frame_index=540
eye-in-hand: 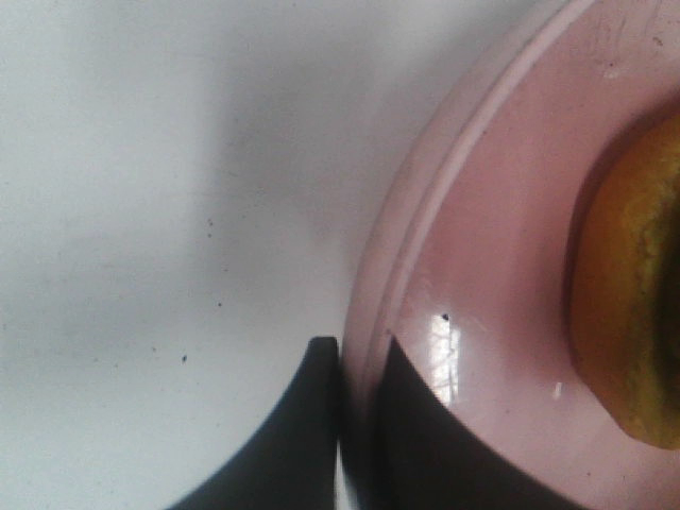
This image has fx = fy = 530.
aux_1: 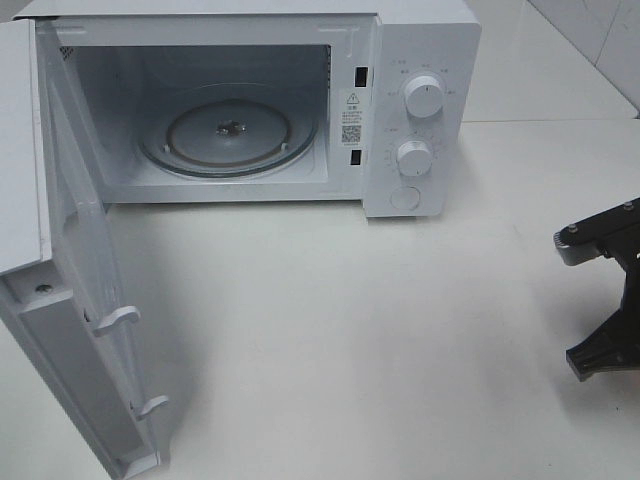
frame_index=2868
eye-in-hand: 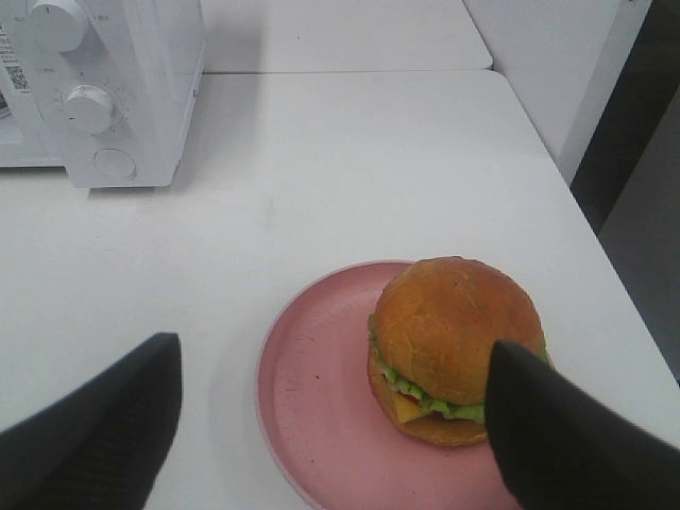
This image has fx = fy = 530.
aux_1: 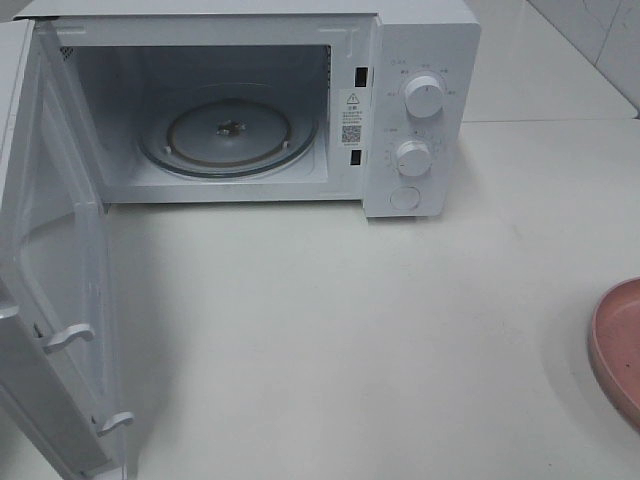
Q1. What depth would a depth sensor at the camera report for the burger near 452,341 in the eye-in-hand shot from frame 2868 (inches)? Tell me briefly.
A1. The camera is 11.9 inches from the burger near 452,341 in the eye-in-hand shot from frame 2868.

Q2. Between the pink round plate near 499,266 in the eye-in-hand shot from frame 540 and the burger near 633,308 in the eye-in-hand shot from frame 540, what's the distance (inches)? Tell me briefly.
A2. Looks like 1.3 inches.

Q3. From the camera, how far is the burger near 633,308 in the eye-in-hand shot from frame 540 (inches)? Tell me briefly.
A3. The depth is 5.2 inches.

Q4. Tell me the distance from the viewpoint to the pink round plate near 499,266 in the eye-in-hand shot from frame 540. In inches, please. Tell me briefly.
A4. Its depth is about 5.3 inches.

